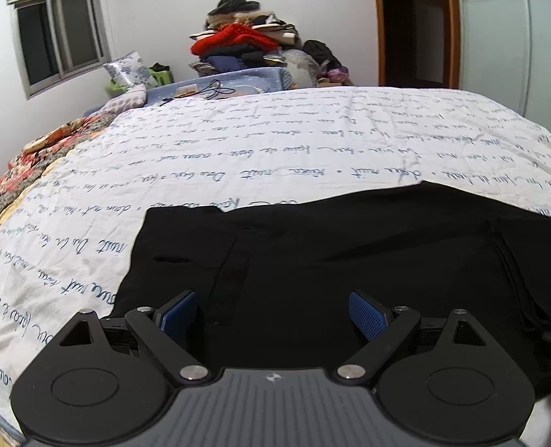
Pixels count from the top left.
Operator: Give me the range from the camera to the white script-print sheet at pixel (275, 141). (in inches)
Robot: I'd say 16.0 in.
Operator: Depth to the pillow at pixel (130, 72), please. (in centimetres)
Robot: Maybe 198.1 cm.
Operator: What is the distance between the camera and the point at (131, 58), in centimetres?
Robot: Roughly 198.1 cm.
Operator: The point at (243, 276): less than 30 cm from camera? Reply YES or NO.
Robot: YES.
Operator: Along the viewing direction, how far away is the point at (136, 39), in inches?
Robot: That's 87.8 in.
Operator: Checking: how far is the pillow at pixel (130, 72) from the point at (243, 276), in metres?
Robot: ~2.693 m
